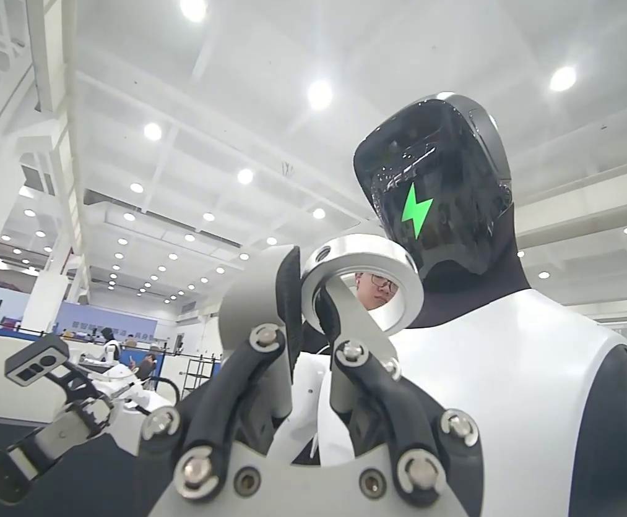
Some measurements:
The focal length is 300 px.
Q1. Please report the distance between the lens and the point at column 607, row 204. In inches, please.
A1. The point at column 607, row 204 sits about 190 in away.

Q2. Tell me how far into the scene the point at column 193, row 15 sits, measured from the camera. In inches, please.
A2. Around 144 in.

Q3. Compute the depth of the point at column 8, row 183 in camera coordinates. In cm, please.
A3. I'd say 451 cm.

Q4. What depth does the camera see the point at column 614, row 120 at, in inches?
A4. Roughly 167 in from the viewpoint.

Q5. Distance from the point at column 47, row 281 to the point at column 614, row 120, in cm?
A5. About 1076 cm apart.

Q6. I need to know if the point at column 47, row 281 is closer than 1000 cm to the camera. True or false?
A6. true

